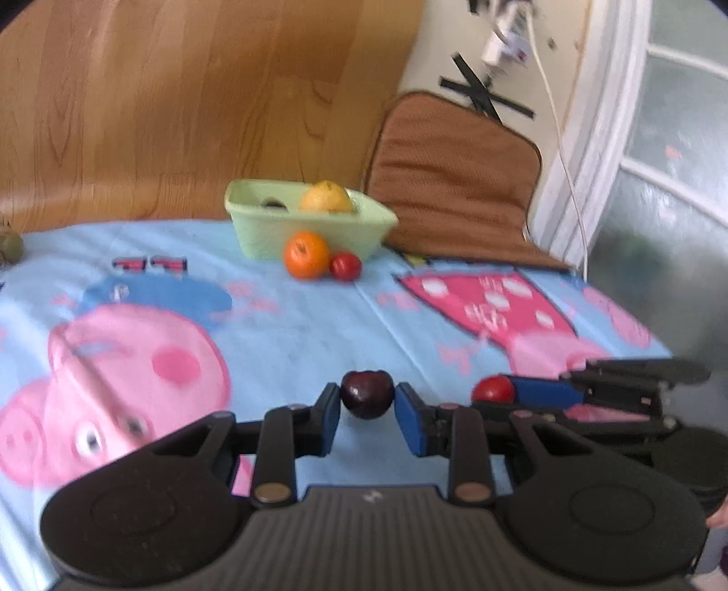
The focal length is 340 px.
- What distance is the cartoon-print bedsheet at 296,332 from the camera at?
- About 22.6 cm.
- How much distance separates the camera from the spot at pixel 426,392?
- About 20.4 cm.
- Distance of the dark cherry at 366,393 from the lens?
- About 14.5 cm.
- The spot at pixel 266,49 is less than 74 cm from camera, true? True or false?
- True.
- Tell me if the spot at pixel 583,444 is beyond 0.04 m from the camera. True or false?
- True.
